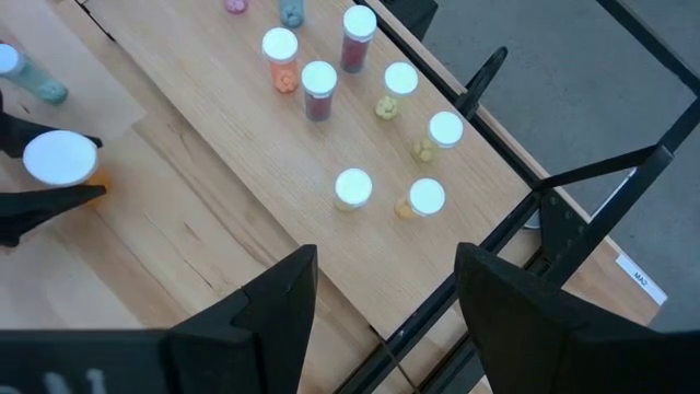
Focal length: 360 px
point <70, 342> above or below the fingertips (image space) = below
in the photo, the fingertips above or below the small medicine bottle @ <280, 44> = below
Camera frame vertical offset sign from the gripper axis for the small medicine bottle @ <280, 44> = up
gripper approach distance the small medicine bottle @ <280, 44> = 195mm
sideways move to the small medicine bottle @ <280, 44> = 68mm left
